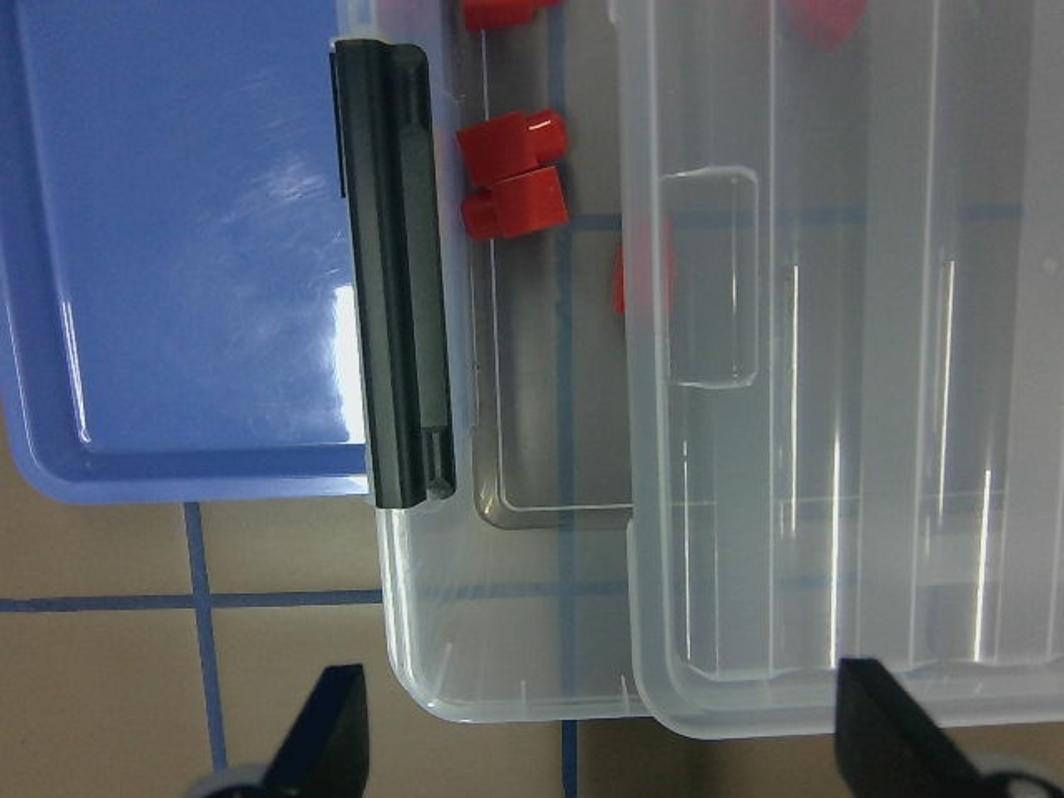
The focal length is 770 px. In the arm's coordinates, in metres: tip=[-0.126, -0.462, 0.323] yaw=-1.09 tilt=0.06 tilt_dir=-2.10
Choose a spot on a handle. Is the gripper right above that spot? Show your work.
Handle: pixel (378, 78)
Spot straight below the gripper: (544, 410)
Gap right in the picture ≈ -0.063 m
Gap up in the picture ≈ 0.156 m
Picture right, in the arm's axes = (cos(yaw), sin(yaw)) = (cos(-1.09), sin(-1.09)) = (0.462, -0.887)
Picture up, in the arm's axes = (-sin(yaw), cos(yaw)) = (0.887, 0.462)
Move = gap right * picture right + gap up * picture up = -0.063 * (0.462, -0.887) + 0.156 * (0.887, 0.462) = (0.109, 0.128) m
Goal = tip + move = (-0.126, -0.462) + (0.109, 0.128) = (-0.017, -0.334) m
Length of the move = sqrt(0.109^2 + 0.128^2) = 0.168 m
Lined up (within 0.02 m)? 0.168 >= 0.02, so no
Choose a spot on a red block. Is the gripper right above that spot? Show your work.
Red block: pixel (526, 203)
Spot straight below the gripper: (544, 410)
Gap right in the picture ≈ -0.009 m
Gap up in the picture ≈ 0.123 m
Picture right, in the arm's axes = (cos(yaw), sin(yaw)) = (cos(-1.09), sin(-1.09)) = (0.462, -0.887)
Picture up, in the arm's axes = (-sin(yaw), cos(yaw)) = (0.887, 0.462)
Move = gap right * picture right + gap up * picture up = -0.009 * (0.462, -0.887) + 0.123 * (0.887, 0.462) = (0.105, 0.065) m
Goal = tip + move = (-0.126, -0.462) + (0.105, 0.065) = (-0.021, -0.397) m
Length of the move = sqrt(0.105^2 + 0.065^2) = 0.123 m
Lined up (within 0.02 m)? 0.123 >= 0.02, so no
